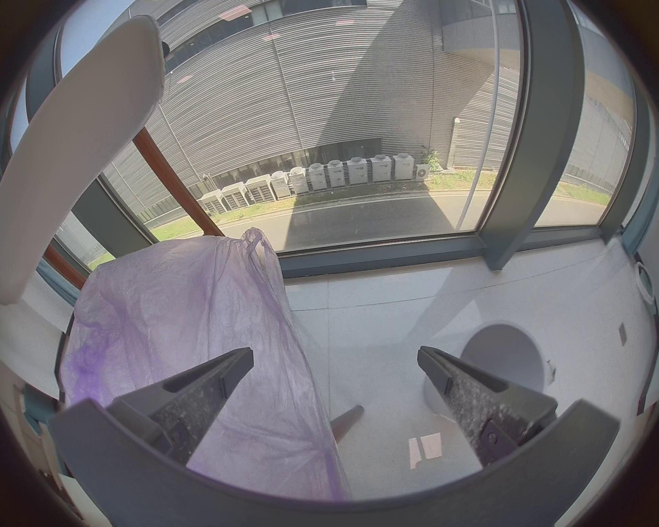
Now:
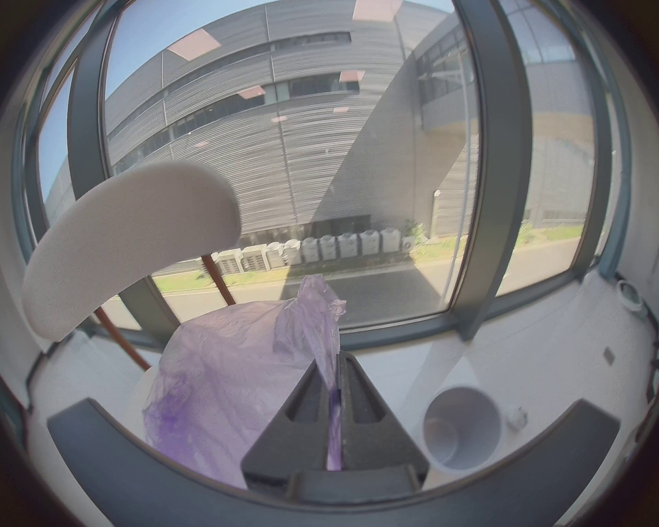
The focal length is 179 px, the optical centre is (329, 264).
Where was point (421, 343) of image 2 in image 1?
[439, 267]
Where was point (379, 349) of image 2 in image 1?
[390, 270]
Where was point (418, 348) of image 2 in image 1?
[436, 273]
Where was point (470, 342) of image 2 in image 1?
[498, 273]
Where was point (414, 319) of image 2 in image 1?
[433, 238]
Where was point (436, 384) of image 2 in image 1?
[454, 317]
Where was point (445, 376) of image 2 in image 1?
[465, 310]
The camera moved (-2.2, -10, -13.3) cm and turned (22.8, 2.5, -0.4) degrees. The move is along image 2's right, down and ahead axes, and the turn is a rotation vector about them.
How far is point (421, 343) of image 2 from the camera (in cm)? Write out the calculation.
Match in image 1: (439, 267)
Lens distortion: too large to triangulate
Estimated depth ≈ 70.4 cm
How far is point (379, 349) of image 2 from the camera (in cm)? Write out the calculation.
Match in image 1: (390, 270)
Lens distortion: too large to triangulate
Estimated depth ≈ 71.7 cm
